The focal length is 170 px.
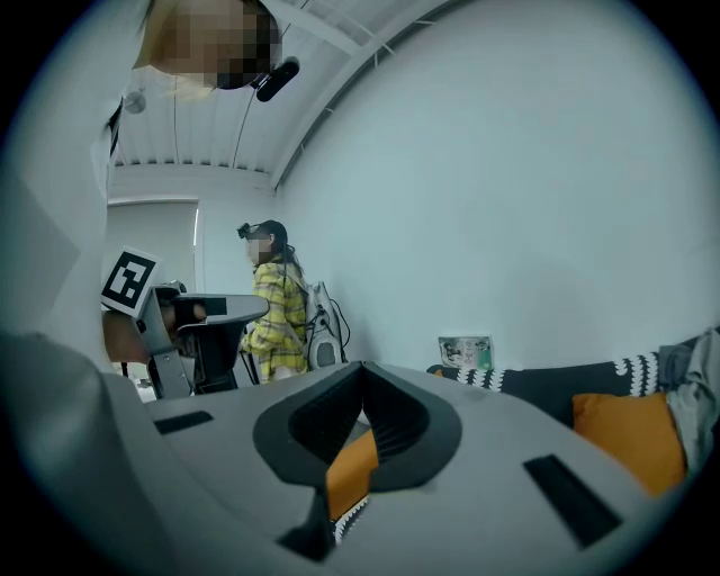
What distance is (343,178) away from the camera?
111.4 centimetres

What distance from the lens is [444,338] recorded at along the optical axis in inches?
26.84

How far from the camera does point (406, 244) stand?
81.1cm

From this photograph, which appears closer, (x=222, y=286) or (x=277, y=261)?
(x=277, y=261)

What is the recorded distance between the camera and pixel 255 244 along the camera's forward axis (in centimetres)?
73.3

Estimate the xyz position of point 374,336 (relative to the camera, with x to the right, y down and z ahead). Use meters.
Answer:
(0.069, 0.317, 1.016)

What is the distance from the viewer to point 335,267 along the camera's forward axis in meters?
1.239

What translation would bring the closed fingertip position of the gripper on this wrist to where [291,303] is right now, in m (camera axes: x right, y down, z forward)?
(-0.298, 0.024, 0.592)

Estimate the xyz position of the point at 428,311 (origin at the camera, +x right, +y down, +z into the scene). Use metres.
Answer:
(0.302, 0.119, 0.753)

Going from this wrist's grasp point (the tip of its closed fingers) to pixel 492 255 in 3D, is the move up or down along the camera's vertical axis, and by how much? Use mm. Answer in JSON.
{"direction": "up", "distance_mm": 163}

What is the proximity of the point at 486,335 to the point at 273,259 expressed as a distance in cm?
97.5

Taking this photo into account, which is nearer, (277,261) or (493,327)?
(493,327)

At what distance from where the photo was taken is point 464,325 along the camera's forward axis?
24.92 inches

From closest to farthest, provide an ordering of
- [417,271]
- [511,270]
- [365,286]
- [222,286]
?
[511,270], [417,271], [365,286], [222,286]

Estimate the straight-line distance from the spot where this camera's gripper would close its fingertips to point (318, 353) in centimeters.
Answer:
64.8

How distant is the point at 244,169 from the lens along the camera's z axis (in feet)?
5.687

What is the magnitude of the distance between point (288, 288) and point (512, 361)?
951 millimetres

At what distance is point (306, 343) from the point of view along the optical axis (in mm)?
711

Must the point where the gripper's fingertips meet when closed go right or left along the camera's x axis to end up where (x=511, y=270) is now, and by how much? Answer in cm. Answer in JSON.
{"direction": "right", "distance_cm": 53.7}

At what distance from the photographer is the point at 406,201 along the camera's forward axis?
2.573 feet

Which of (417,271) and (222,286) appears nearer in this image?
(417,271)

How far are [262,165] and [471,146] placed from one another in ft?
7.914

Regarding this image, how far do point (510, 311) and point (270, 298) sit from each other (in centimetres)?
90.0

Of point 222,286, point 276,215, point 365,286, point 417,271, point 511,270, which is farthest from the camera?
point 276,215

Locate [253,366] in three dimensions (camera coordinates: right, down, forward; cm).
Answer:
(-112.9, 83.8, 148.7)

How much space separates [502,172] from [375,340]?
3.425 feet

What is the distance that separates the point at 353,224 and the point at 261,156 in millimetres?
1796
